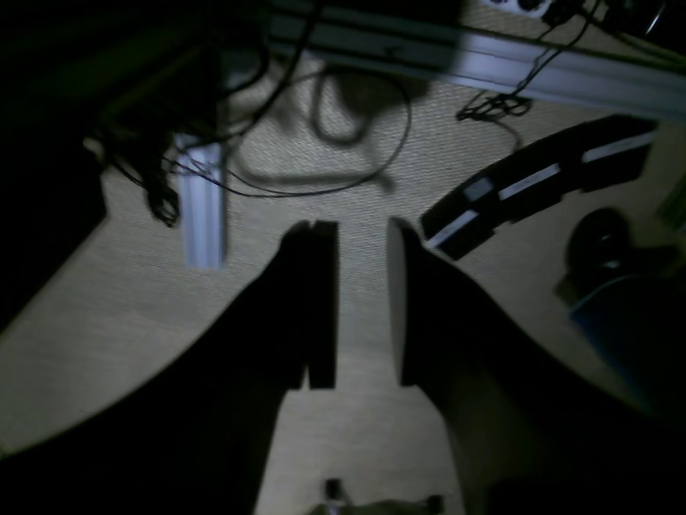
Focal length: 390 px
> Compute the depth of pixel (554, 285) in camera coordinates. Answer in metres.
0.757 metres.
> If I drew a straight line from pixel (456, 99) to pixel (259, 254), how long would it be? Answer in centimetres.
40.3 centimetres.
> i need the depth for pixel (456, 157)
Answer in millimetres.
628 millimetres.
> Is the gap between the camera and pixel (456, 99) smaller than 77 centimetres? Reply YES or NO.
YES.
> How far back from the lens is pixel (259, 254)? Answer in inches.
26.8 inches.
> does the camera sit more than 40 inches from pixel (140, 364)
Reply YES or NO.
NO.
